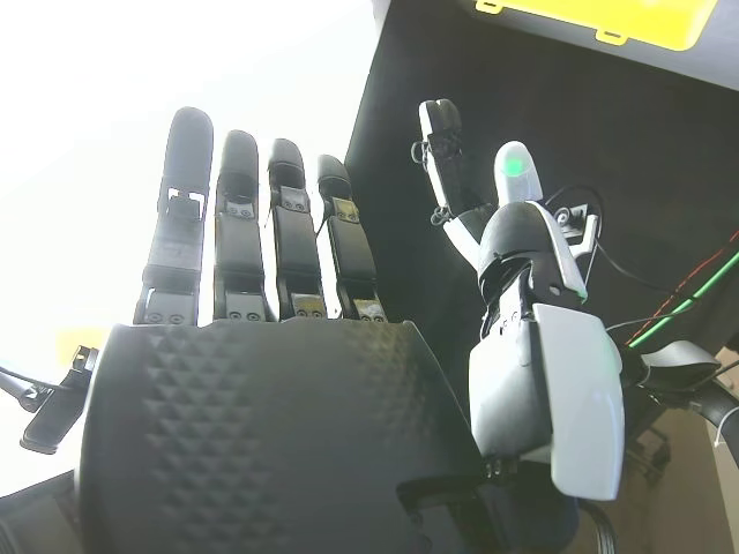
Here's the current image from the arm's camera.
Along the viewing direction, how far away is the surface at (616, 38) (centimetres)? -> 32.4
